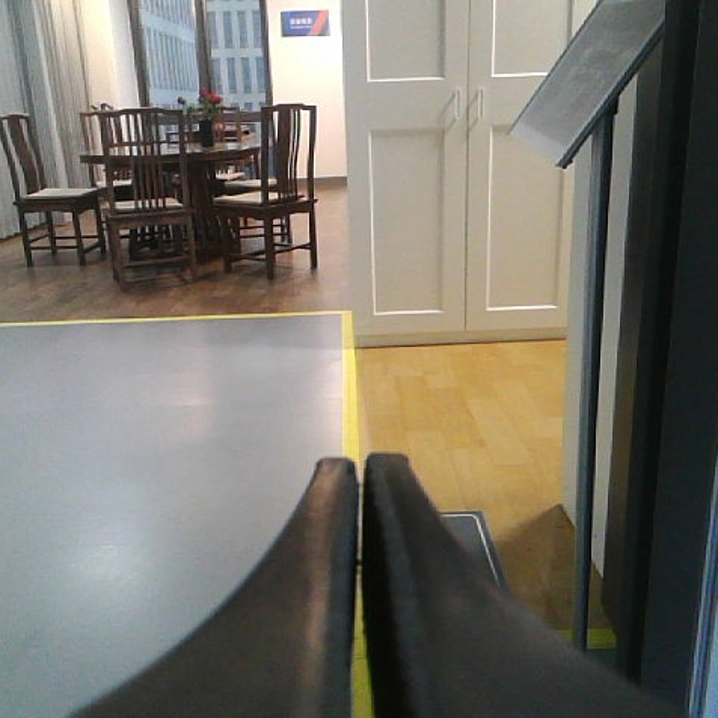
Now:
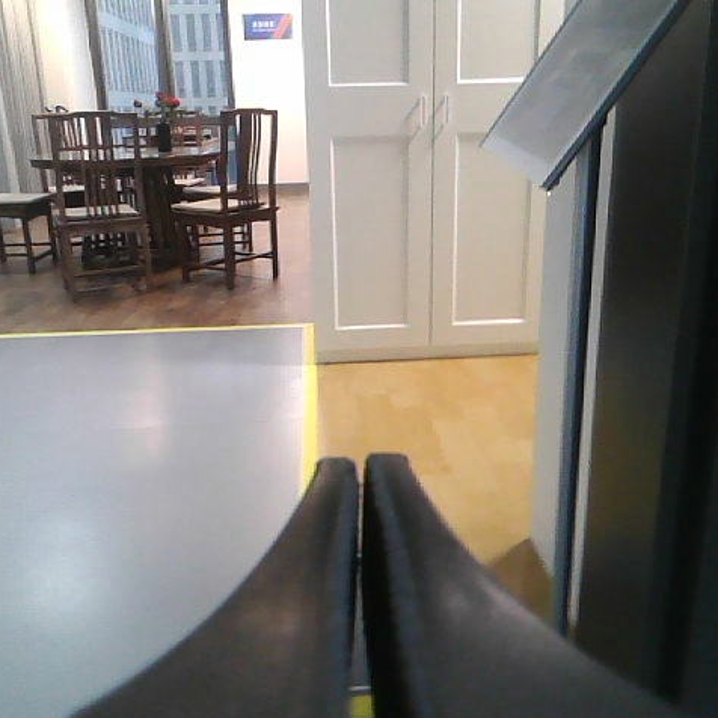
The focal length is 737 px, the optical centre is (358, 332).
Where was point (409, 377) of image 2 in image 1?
[444, 360]
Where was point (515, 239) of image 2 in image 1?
[547, 227]
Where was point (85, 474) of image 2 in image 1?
[142, 446]
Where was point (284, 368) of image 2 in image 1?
[324, 352]
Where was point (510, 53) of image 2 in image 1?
[544, 49]
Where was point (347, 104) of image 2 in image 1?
[385, 99]
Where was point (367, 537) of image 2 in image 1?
on the gripper
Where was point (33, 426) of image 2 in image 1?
[92, 403]
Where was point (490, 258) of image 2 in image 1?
[523, 246]
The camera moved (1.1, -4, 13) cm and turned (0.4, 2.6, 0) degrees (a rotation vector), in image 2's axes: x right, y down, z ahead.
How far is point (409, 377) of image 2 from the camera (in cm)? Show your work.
Match in image 1: (444, 360)
Lens distortion: small
Corrected for the turn = (444, 360) rotated by (-0.4, -2.6, 0) degrees = (410, 365)
Disparity in y = 365 − 377 = -12 px
Pixels from centre = 365 − 332 = 33 px
Depth = (focal length × move down − pixels from centre × move ahead) / disparity = (737 × (-4) − 33 × 13) / (-12) = (-2948 − 429) / (-12) = -3377 / (-12) = 281.4 cm
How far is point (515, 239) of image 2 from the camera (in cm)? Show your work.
Match in image 1: (547, 227)
Lens distortion: small
Corrected for the turn = (547, 227) rotated by (-0.4, -2.6, 0) degrees = (512, 233)
Disparity in y = 233 − 239 = -6 px, too small to triangulate
Depth by eye ≈ 289.7 cm
